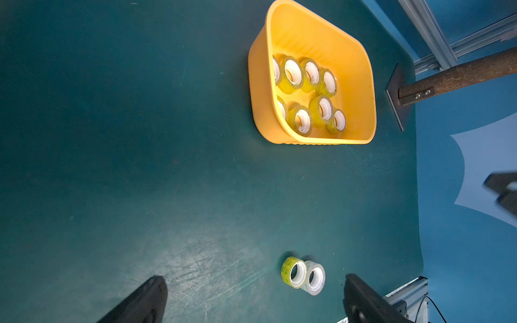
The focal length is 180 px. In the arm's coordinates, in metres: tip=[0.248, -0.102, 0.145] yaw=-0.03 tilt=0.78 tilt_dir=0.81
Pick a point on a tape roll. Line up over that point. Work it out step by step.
Tape roll: at (291, 263)
Where the gripper would land: (190, 227)
Gap right in the image ≈ 0.145 m
Gap up in the image ≈ -0.064 m
Image right, in the arm's axes = (cos(yaw), sin(yaw)) = (cos(-0.03), sin(-0.03)) = (1.000, -0.030)
Image up, in the arm's axes = (-sin(yaw), cos(yaw)) = (0.030, 1.000)
Move = gap right × image right + gap up × image up = 0.145 × (1.000, -0.030) + (-0.064) × (0.030, 1.000) = (0.143, -0.068) m
New position = tip + move = (0.248, -0.102) + (0.143, -0.068) = (0.391, -0.170) m
Length of the move = √(0.143² + (-0.068)²) = 0.158 m
Already lined up (within 0.02 m)? 0.158 ≥ 0.02, so no
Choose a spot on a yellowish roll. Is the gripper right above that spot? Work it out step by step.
Yellowish roll: at (311, 75)
Where the gripper would land: (190, 227)
Gap right in the image ≈ 0.191 m
Gap up in the image ≈ 0.223 m
Image right, in the arm's axes = (cos(yaw), sin(yaw)) = (cos(-0.03), sin(-0.03)) = (1.000, -0.030)
Image up, in the arm's axes = (-sin(yaw), cos(yaw)) = (0.030, 1.000)
Move = gap right × image right + gap up × image up = 0.191 × (1.000, -0.030) + 0.223 × (0.030, 1.000) = (0.198, 0.217) m
New position = tip + move = (0.248, -0.102) + (0.198, 0.217) = (0.446, 0.115) m
Length of the move = √(0.198² + 0.217²) = 0.294 m
Lined up (within 0.02 m)? 0.294 ≥ 0.02, so no
